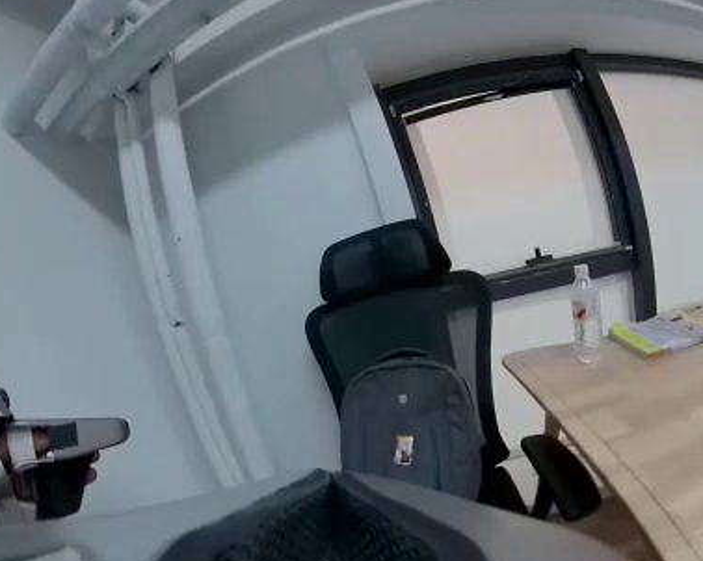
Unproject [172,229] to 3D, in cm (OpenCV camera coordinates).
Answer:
(-53.4, -17.1, 76.0)

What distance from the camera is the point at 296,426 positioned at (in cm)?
97.0

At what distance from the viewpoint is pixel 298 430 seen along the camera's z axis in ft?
3.18

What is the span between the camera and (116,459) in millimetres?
685

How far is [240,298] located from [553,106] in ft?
4.97

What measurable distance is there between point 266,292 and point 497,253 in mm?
918

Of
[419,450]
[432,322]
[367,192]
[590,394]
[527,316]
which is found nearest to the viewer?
[590,394]

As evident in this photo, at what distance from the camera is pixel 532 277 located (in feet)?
3.38

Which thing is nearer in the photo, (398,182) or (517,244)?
(398,182)

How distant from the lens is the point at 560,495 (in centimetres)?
34.4

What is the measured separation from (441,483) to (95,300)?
1301mm

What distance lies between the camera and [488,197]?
109.8 centimetres

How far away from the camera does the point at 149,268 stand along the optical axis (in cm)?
79.3

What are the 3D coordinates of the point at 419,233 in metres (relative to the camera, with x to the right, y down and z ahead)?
(0.182, -0.129, 0.757)

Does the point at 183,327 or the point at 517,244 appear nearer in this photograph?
the point at 183,327

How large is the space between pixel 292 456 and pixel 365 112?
1.28 meters

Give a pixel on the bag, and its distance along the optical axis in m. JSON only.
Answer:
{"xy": [411, 418], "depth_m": 0.628}

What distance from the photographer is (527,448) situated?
49.7 cm
